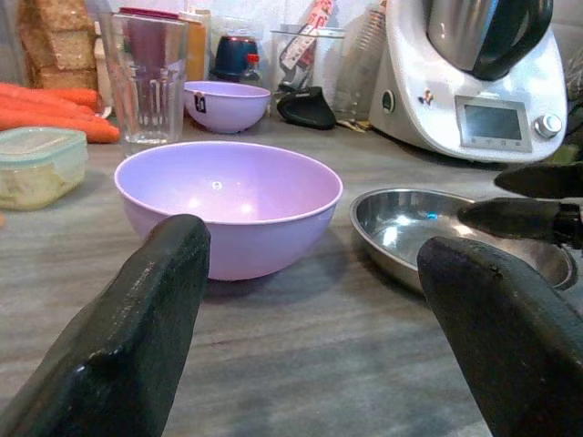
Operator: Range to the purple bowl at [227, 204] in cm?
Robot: Around 29 cm
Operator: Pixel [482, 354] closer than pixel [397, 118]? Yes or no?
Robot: Yes
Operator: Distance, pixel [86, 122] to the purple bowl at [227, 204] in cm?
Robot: Around 27 cm
